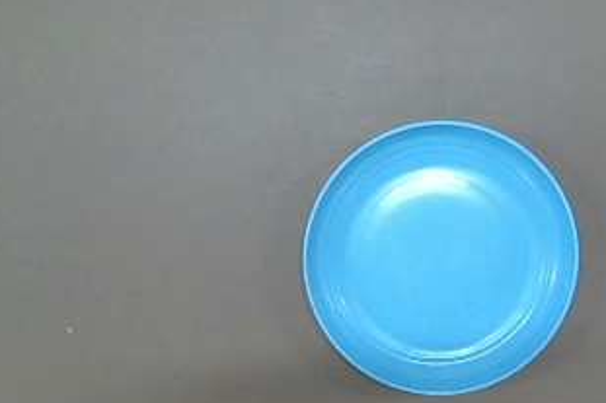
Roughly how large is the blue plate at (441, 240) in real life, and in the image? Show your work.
True size ≈ 19.7 cm
Opposite edges: (441, 121), (441, 394)
Size in the image = 394 − 121 = 273 px
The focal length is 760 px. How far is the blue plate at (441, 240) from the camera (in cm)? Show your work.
Distance = focal length × true size ÷ size in the image = 760 × 19.7 ÷ 273 = 54.8 cm
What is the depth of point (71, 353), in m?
0.571
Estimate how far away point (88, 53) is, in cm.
54.4
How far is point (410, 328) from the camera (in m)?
0.563
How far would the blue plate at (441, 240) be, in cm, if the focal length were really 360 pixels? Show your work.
Distance = focal length × true size ÷ size in the image = 360 × 19.7 ÷ 273 = 26.0 cm
